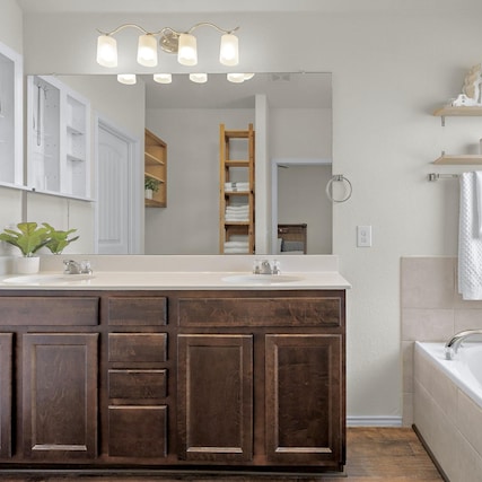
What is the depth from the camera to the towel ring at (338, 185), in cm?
250.0
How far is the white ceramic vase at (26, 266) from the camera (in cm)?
235.2
